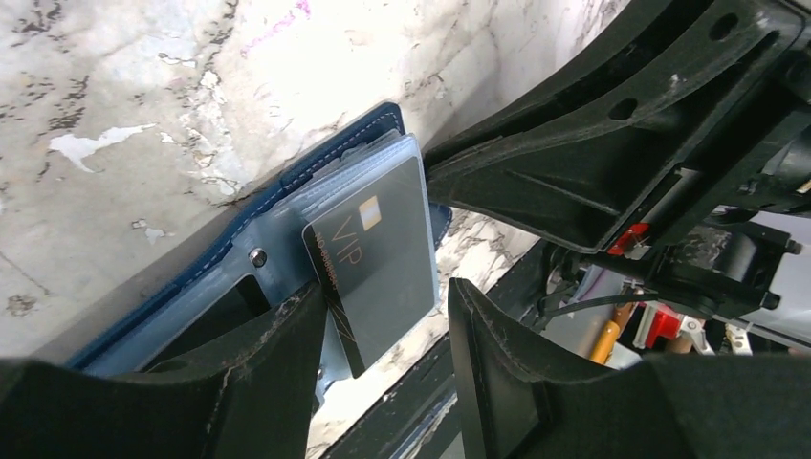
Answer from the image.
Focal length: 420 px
Query: How far off is the grey card at [378, 249] from whoever took this picture? A rough figure will do. Tell me briefly.
Result: 156 mm from the camera.
Query: What's the sideways correction so the jaws line up with the grey card at [378, 249]? A rough figure will do. Tell me briefly.
Result: 4 mm to the left.
